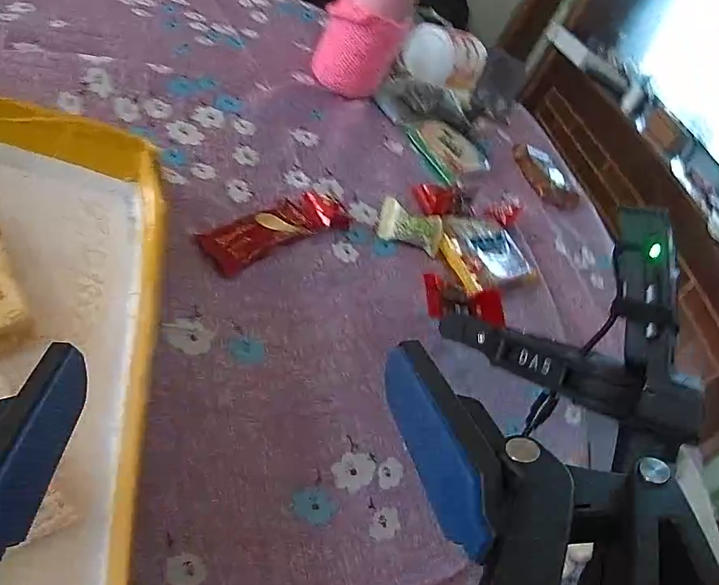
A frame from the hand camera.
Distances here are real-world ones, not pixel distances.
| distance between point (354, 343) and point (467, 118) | 0.412 metres |
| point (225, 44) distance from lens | 0.482 metres |
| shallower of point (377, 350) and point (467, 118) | point (377, 350) |
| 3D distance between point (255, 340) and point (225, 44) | 0.370 metres |
